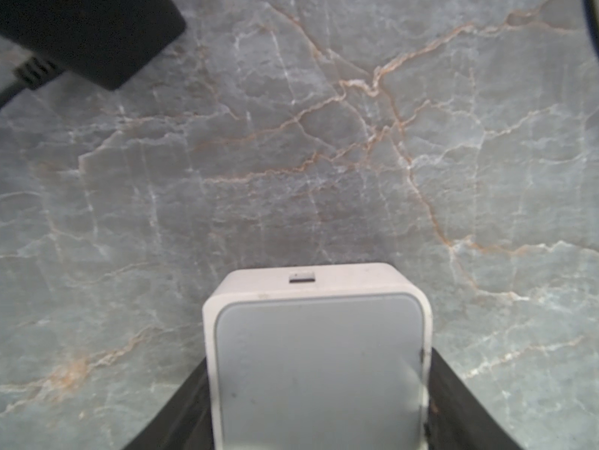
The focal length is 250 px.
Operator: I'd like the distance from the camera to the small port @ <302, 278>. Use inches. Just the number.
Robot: 3
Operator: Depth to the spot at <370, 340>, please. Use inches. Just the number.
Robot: 3
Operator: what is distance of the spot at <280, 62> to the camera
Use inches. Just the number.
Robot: 3
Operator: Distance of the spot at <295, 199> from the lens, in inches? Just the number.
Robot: 4
